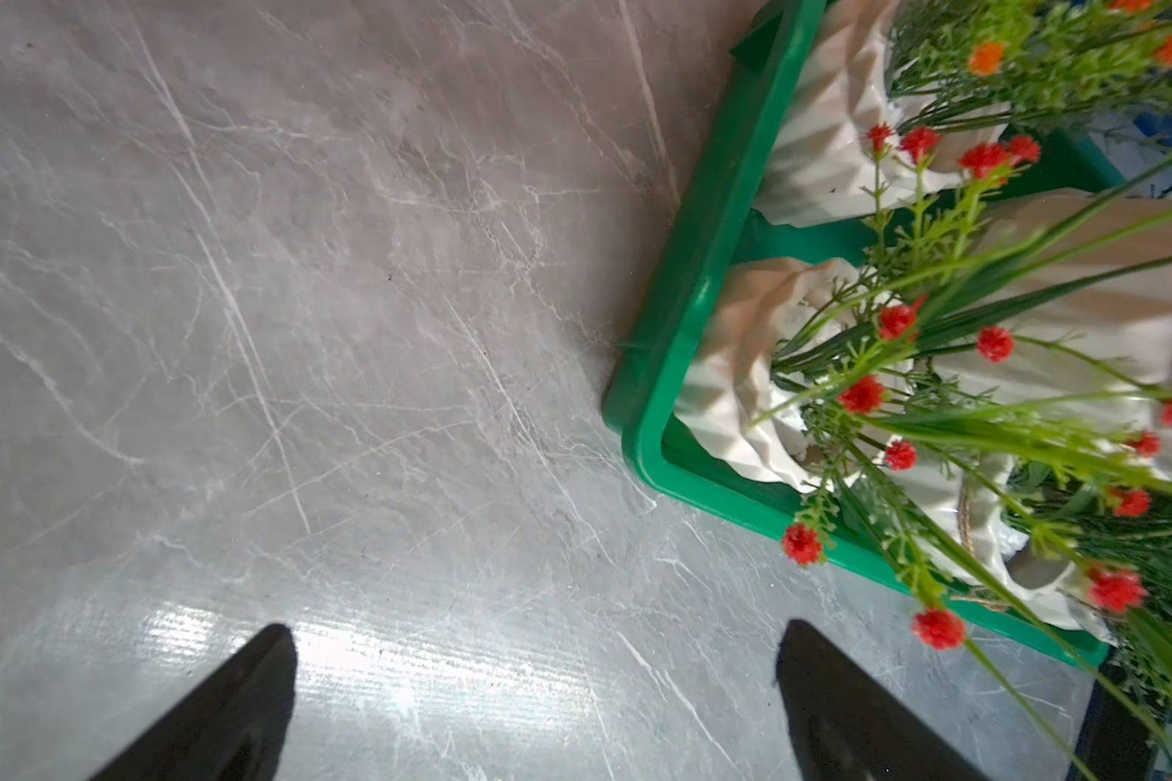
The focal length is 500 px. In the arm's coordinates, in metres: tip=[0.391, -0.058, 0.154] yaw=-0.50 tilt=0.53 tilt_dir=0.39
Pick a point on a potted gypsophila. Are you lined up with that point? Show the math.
Potted gypsophila: at (971, 44)
Going straight down, the gripper lands at: (434, 468)
Offset right in the image ~ 0.139 m
Offset up in the image ~ 0.135 m
Image right, in the arm's axes = (cos(yaw), sin(yaw)) = (cos(-0.50), sin(-0.50)) = (0.878, -0.479)
Image up, in the arm's axes = (-sin(yaw), cos(yaw)) = (0.479, 0.878)
Move = offset right * image right + offset up * image up = 0.139 * (0.878, -0.479) + 0.135 * (0.479, 0.878) = (0.187, 0.052) m
Goal = tip + move = (0.391, -0.058) + (0.187, 0.052) = (0.578, -0.006) m
Distance to move = sqrt(0.187**2 + 0.052**2) = 0.194 m
Lined up (within 0.02 m)? 0.194 >= 0.02, so no
